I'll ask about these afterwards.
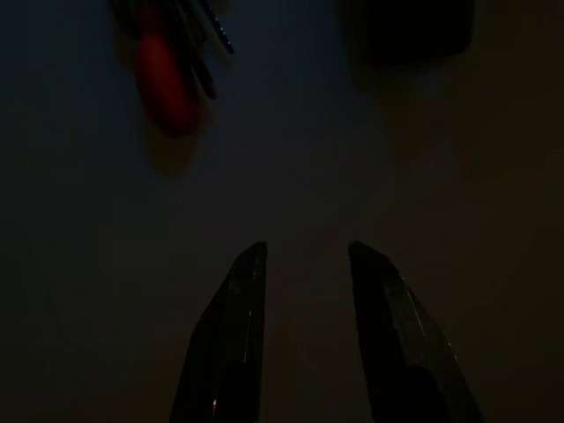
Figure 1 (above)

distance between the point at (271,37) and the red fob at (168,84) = 5.6 cm.
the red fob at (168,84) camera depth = 14.2 cm.
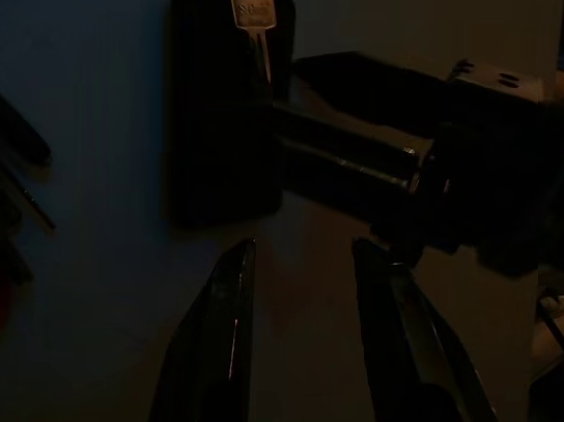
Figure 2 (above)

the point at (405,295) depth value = 8.3 cm.
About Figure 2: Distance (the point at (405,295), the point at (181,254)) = 13.6 cm.
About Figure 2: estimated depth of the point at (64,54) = 14.8 cm.
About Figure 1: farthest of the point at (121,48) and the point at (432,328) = The point at (121,48).
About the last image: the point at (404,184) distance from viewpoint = 14.1 cm.
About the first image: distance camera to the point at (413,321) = 7.3 cm.
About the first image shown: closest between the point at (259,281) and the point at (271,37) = The point at (259,281).
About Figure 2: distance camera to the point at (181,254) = 19.7 cm.
